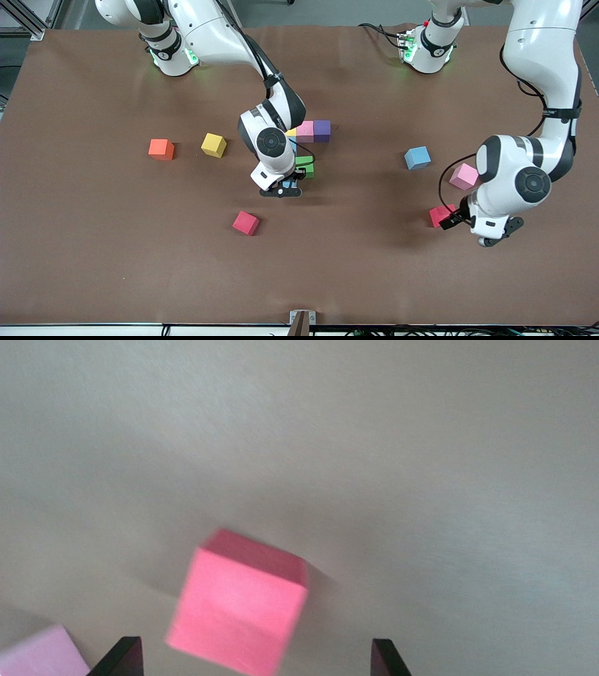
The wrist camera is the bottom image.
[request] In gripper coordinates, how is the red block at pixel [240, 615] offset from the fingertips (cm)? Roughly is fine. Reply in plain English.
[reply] 1 cm to the left, 0 cm up and 5 cm forward in the hand's frame.
